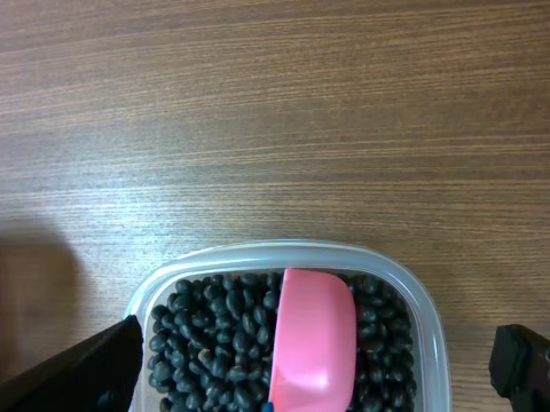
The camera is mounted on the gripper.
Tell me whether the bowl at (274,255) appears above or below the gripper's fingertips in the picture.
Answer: above
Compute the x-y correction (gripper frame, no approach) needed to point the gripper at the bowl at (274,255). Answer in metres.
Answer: 0.024 metres left, 0.025 metres down
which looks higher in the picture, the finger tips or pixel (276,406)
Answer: the finger tips
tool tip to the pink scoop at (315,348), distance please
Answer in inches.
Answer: approx. 2.5 inches
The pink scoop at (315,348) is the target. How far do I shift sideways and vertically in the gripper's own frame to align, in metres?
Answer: 0.003 metres left, 0.046 metres down
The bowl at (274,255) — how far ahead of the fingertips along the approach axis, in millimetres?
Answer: approx. 81 millimetres
